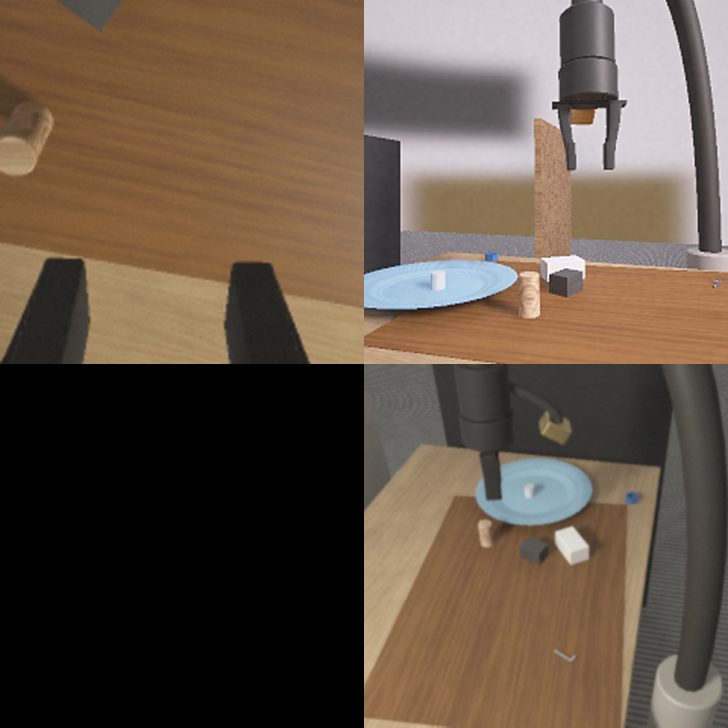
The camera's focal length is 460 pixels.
sensor-to-cylinder near (22,139) distance: 23 cm
sensor-to-spot at (285,89) distance: 28 cm
sensor-to-spot at (57,149) distance: 29 cm
sensor-to-spot at (42,216) distance: 32 cm
